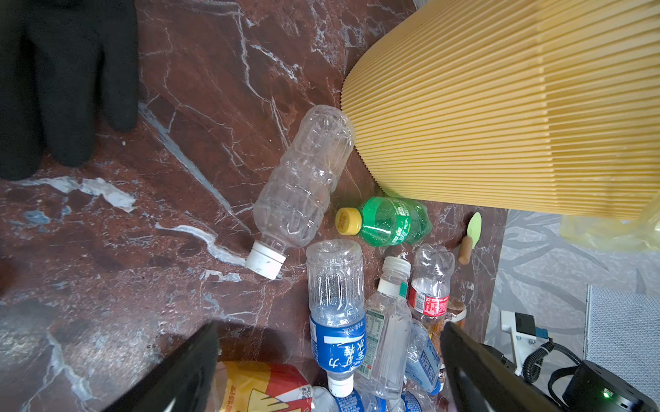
A mislabeled point sits on the black glove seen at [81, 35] although it was supposed to mark the blue-labelled bottle seen at [335, 275]. Is the mistake an offset to the right or left?
Left.
For which would a laser rangefinder at the camera measure a shorter light flight time: the black glove or the green bottle seen at [390, 220]?
The black glove.
Which edge should a side-to-side scan start from, right or left, if the black glove is meant to come after the white cap seen at [264, 262]?
Right.
If the photo is rotated 180 degrees, on which side of the white cap seen at [264, 262] does the green bottle seen at [390, 220] appear, right or left?
Left.
If someone wrongly assumed the blue-labelled bottle seen at [335, 275] and the black glove were equally far from the camera, would they overestimate or underestimate how big the blue-labelled bottle seen at [335, 275] is compared with the black glove?
Underestimate.
If this photo were rotated 180 degrees, which would then sit nearer the bottom edge, the black glove or the green bottle seen at [390, 220]?
The black glove.
